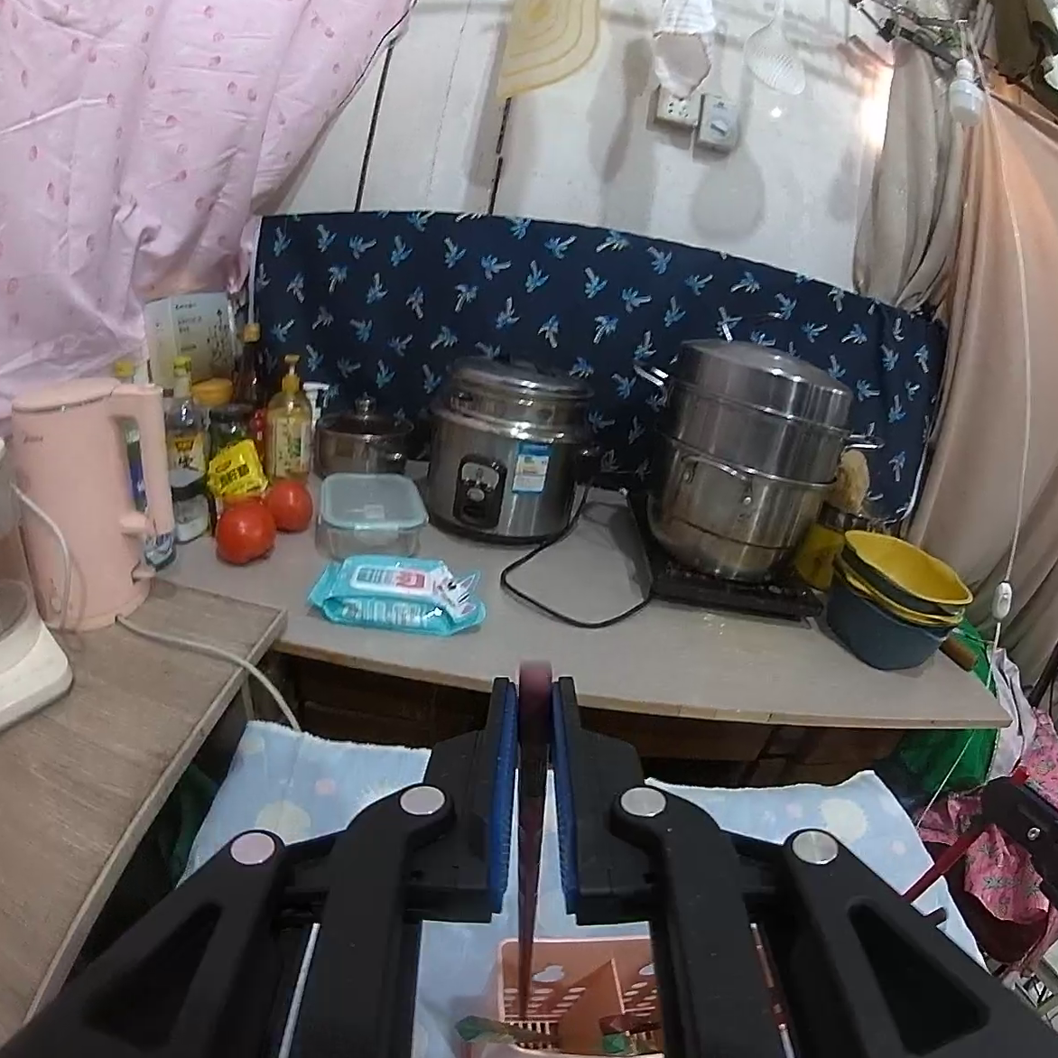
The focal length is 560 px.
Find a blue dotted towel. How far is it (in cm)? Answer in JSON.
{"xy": [297, 774], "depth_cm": 42.1}
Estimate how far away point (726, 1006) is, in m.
0.042
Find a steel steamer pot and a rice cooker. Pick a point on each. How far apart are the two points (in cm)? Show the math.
Steel steamer pot: pixel (754, 464), depth ≈ 69.9 cm
Rice cooker: pixel (509, 454), depth ≈ 78.1 cm
Difference across the image ≈ 33.1 cm
Depth difference = 78.1 - 69.9 = 8.2 cm
Straight-line distance = sqrt(difference across the image^2 + depth difference^2) = sqrt(33.1^2 + 8.2^2) = 34.1 cm
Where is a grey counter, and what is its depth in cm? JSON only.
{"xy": [712, 667], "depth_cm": 65.3}
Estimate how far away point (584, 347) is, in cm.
98.6
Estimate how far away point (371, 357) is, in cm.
103.5
